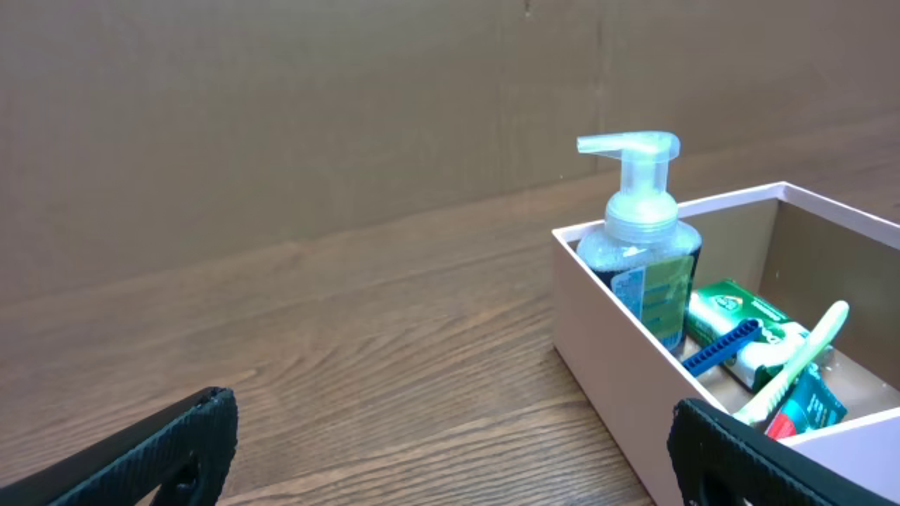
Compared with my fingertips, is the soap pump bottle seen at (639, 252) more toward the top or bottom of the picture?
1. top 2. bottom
1.
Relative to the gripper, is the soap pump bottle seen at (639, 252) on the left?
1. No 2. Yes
1.
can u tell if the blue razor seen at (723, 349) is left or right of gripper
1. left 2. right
2.
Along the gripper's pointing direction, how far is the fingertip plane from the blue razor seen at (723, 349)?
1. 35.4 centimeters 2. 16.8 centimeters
2.
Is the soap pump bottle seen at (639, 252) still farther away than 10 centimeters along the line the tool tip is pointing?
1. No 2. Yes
2.
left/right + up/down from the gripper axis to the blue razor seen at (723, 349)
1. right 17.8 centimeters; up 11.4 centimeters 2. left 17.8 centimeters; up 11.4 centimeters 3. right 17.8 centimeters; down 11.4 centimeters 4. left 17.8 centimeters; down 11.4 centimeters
3.
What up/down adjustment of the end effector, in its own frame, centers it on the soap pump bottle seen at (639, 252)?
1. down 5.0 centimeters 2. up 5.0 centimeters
1.
